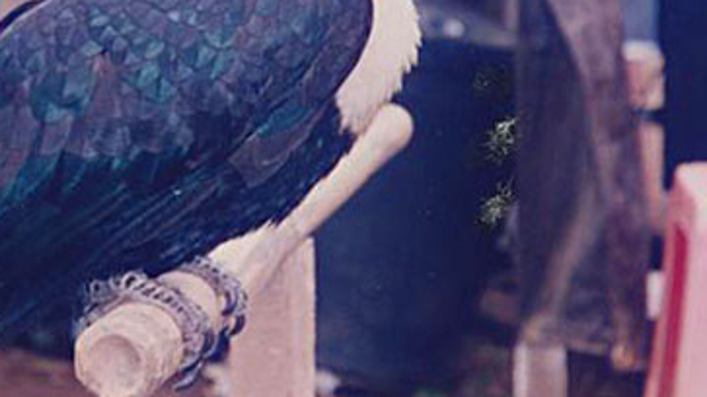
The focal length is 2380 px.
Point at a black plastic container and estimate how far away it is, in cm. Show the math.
Position in the image: (419, 222)
Endpoints: (365, 390), (482, 24)
Span in the image = √((482 − 365)² + (390 − 24)²) = 384 px
Actual span ≈ 47.6 cm
Depth = focal length × actual span / span in the image = 2380 × 47.6 / 384 = 295.0 cm
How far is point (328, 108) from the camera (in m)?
1.885
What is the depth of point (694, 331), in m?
2.273
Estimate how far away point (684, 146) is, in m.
3.014
